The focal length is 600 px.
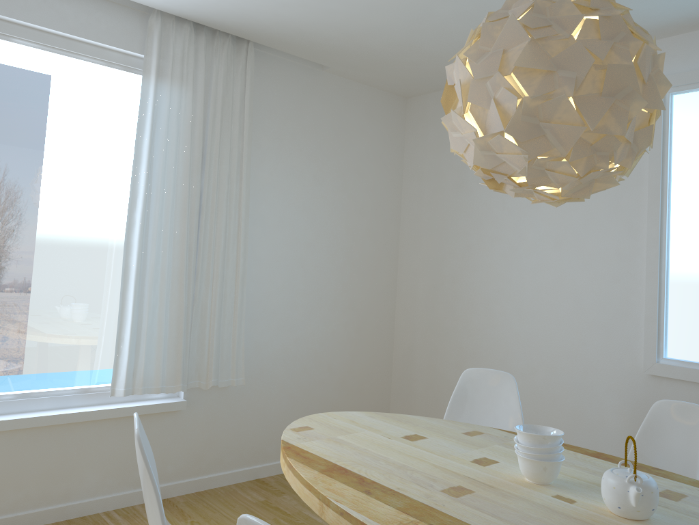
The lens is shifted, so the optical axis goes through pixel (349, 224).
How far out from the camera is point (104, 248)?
10.8 feet

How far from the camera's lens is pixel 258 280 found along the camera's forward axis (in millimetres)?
3831

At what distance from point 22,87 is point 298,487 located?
7.96 ft

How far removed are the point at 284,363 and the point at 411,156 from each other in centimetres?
183

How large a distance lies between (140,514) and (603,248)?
9.54 feet

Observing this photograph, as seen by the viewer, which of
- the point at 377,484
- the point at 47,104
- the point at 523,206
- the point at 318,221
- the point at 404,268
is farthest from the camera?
the point at 404,268

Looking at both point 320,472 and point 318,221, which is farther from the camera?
point 318,221

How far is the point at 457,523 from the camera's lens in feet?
5.08

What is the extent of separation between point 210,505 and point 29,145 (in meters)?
2.15

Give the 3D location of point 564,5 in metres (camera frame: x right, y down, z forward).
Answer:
(0.57, -0.58, 1.61)

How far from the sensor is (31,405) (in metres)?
3.02

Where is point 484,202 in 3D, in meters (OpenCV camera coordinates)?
(0.92, -0.15, 4.09)

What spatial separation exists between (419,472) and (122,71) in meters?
2.65

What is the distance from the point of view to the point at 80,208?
322 cm

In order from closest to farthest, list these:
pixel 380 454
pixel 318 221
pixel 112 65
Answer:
pixel 380 454, pixel 112 65, pixel 318 221

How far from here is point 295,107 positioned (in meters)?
4.04

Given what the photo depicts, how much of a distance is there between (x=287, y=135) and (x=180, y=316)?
137 centimetres

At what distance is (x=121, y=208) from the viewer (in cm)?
336

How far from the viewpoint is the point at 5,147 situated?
2990 mm

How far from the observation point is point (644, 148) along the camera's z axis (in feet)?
5.50

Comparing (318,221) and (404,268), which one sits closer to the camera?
(318,221)

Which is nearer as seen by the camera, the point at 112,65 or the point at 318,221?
the point at 112,65

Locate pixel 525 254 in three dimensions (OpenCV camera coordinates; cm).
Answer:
(111, 19, 382)
